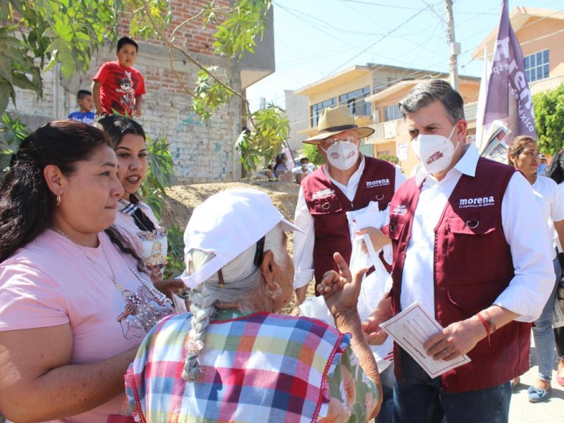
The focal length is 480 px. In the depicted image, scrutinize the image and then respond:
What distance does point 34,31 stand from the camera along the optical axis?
2.90 meters

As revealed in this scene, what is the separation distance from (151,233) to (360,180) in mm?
1568

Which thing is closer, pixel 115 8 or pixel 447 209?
pixel 447 209

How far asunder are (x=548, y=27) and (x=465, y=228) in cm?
2970

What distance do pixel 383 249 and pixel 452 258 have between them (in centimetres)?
118

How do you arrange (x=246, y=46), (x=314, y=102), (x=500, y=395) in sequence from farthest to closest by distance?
(x=314, y=102), (x=246, y=46), (x=500, y=395)

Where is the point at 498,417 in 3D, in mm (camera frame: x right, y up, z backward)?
(916, -871, -2051)

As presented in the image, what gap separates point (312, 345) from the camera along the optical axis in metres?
1.32

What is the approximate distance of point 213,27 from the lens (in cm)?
980

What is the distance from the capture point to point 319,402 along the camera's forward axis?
1.28 metres

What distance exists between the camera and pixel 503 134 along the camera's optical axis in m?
4.64

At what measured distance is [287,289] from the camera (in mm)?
1561

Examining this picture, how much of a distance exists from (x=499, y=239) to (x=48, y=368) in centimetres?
176

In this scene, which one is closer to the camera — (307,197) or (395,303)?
(395,303)

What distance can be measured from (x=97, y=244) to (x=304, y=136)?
5095cm

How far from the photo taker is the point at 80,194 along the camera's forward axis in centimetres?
179

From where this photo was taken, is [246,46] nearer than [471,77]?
Yes

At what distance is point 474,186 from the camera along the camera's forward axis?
2129 mm

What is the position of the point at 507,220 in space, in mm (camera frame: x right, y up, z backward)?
(944, -37, -2021)

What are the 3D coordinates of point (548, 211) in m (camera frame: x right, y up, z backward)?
(2.32, 0.00, -4.20)

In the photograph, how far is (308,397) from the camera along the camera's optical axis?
50.4 inches

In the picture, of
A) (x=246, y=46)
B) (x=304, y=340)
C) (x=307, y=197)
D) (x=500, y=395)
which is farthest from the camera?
(x=246, y=46)

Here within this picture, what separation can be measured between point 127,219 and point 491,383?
1.96 m
